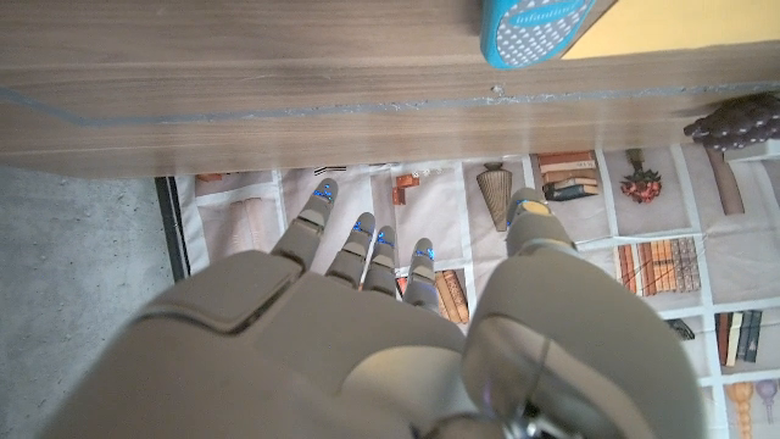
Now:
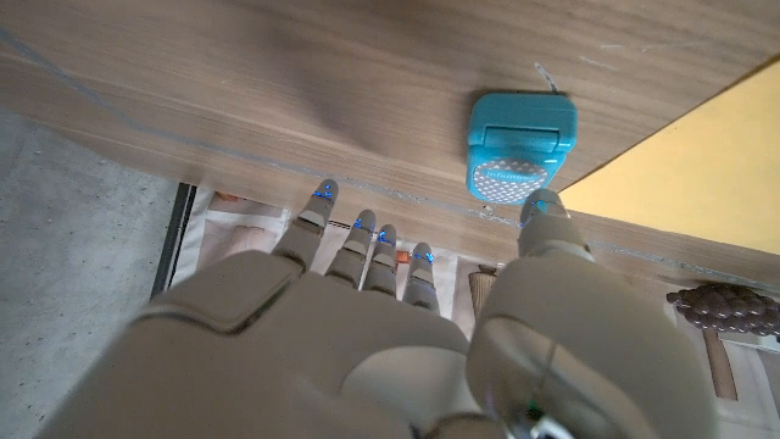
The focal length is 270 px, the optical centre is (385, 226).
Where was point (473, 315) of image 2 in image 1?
[490, 213]
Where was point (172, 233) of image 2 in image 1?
[170, 232]
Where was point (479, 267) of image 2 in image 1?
[485, 166]
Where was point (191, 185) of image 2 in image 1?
[168, 177]
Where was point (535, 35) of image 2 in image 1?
out of view
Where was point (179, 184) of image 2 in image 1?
[155, 180]
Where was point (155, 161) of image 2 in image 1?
[119, 161]
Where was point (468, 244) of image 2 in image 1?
[472, 144]
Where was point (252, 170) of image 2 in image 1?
[228, 133]
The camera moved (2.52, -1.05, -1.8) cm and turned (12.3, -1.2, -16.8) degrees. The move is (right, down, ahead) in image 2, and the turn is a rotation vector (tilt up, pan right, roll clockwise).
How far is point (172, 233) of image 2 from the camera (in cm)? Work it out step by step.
In image 1: (170, 232)
Lens distortion: small
With the camera's turn undone = (170, 232) rotated by (-12.3, 1.2, 16.8) degrees = (177, 228)
Disparity in x = 177 - 172 = 5 px, too small to triangulate
Depth by eye: about 53.7 cm
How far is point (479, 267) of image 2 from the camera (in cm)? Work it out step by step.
In image 1: (485, 166)
Lens distortion: small
With the camera's turn undone = (485, 166) rotated by (-12.3, 1.2, 16.8) degrees = (495, 256)
Disparity in x = 495 - 479 = 16 px
Pixels from centre = 495 - 385 = 110 px
Depth = (focal length * move right - pixels from centre * move ahead) / disparity = (270 * 2.52 - 110 * (-1.8)) / 16 = (680.4 - (-198)) / 16 = 878.4 / 16 = 54.9 cm
